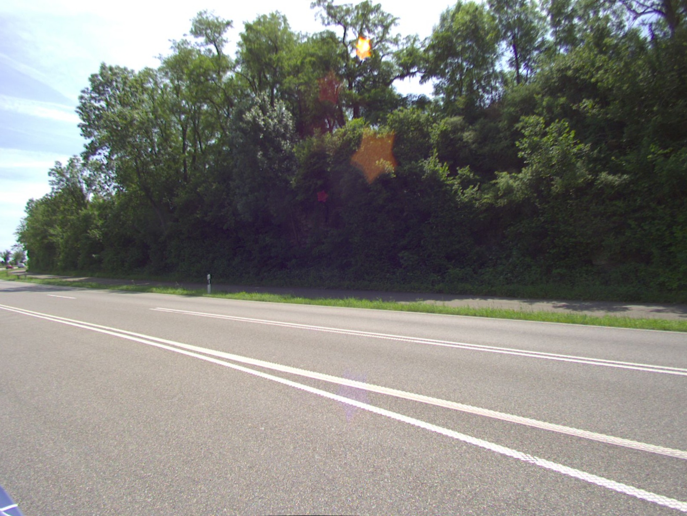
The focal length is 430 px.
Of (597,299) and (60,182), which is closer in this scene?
(597,299)

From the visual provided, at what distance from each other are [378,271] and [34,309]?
1561 cm

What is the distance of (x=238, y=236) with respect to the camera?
30752 millimetres

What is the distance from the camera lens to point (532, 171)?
19.1 m

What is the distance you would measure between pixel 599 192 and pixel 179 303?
17108mm

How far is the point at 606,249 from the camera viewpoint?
669 inches

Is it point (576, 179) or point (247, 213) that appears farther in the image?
point (247, 213)

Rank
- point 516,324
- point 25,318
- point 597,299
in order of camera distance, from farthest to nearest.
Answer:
point 597,299, point 25,318, point 516,324

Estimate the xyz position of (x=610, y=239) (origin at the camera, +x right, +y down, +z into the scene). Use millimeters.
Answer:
(10290, -706, 17333)

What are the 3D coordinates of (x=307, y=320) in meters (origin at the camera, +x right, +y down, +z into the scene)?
(-0.97, 1.62, 11.28)

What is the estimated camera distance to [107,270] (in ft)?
152

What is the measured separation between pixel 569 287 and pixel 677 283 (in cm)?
326

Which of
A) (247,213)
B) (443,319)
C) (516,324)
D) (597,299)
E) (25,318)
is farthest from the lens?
(247,213)

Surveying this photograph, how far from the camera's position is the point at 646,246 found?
16.3m

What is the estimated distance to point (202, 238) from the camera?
34.4 m

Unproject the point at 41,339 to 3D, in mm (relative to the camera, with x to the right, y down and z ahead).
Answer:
(-6322, 1653, 8535)

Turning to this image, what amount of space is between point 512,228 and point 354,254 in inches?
334

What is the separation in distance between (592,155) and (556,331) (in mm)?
12125

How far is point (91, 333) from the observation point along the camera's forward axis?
9.41m

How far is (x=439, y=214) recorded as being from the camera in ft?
79.9

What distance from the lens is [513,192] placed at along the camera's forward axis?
19480 mm

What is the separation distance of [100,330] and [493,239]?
17.8 metres

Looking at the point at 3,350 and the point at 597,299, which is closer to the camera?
the point at 3,350
